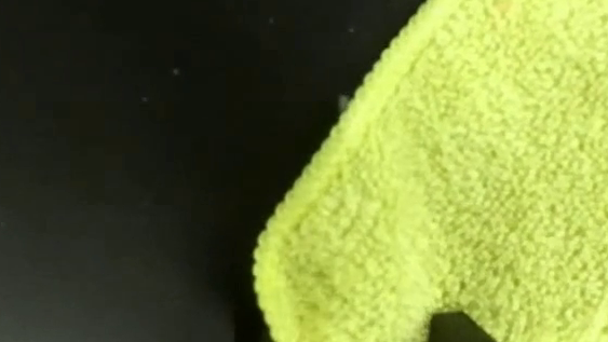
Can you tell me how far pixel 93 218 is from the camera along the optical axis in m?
0.17

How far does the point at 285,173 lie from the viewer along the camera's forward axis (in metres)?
0.17

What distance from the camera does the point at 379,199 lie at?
0.17m

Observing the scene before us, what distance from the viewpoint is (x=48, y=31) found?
0.530 ft

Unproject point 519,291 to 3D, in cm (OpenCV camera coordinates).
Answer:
(4.5, 2.6, 17.1)

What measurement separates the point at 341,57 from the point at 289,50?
0.035ft

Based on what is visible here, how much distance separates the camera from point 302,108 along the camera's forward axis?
0.17m

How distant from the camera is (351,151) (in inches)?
6.49

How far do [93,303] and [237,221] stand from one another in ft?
0.12

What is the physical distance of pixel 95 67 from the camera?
0.16m

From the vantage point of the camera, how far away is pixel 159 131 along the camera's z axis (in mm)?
166

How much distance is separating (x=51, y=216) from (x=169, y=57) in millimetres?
42

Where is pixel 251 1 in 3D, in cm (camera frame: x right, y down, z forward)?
(-1.1, -3.4, 16.5)

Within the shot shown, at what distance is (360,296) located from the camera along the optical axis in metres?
0.17

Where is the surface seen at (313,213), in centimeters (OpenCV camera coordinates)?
(0.2, 0.9, 16.5)

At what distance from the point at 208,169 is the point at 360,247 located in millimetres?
36

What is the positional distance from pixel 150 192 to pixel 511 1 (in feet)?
0.27

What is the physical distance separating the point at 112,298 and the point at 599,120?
107mm
